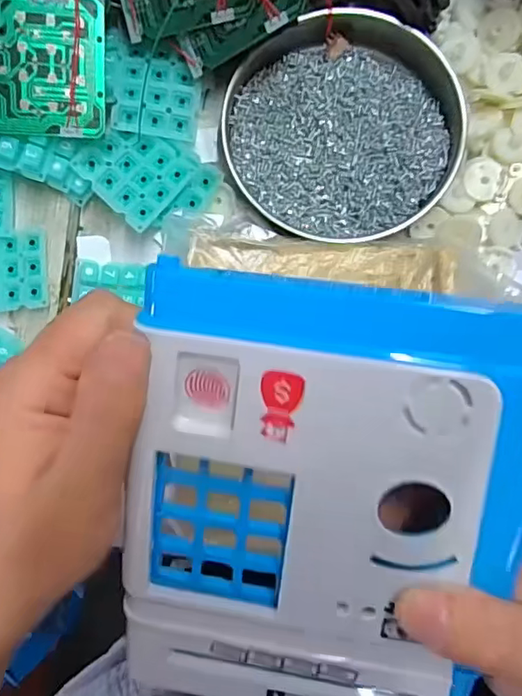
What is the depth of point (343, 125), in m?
0.307
